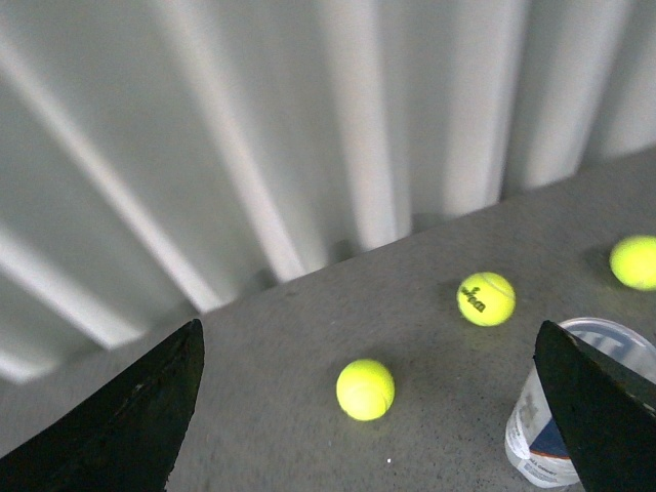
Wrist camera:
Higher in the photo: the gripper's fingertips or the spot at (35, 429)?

the gripper's fingertips

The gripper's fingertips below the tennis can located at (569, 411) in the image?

no

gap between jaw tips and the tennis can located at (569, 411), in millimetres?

48

